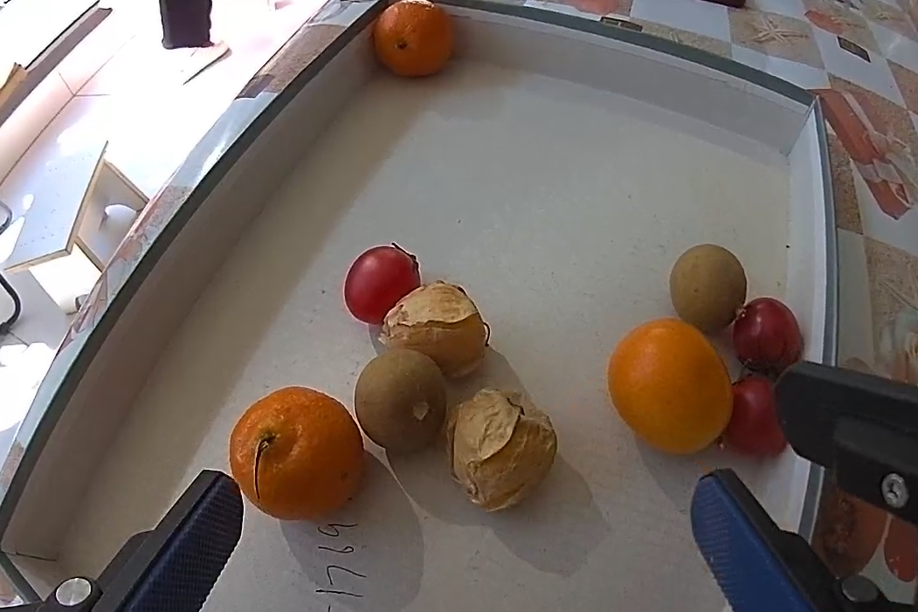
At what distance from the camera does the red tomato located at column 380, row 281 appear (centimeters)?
~15.7cm

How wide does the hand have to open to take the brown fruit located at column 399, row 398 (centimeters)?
~2.5cm

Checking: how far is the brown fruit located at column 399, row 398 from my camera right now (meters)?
~0.135m

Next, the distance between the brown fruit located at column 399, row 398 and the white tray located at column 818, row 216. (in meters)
~0.150m

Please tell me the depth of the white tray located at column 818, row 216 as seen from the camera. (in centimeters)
~15.4cm

